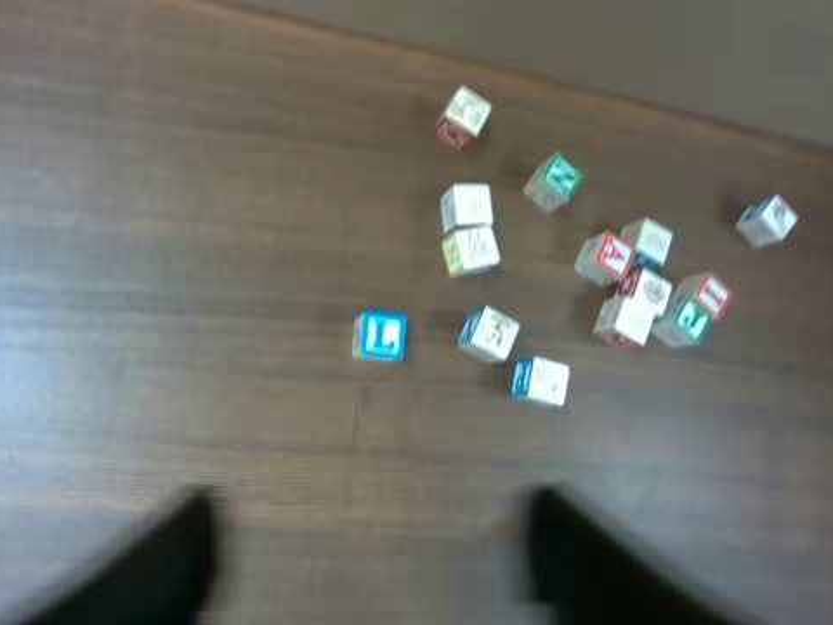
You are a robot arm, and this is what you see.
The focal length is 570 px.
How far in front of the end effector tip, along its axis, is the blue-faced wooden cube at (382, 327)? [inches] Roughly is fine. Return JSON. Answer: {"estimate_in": 11}
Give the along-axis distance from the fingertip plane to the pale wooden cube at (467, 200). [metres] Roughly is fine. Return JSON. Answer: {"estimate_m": 0.35}
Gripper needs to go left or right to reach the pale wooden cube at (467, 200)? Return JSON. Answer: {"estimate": "right"}
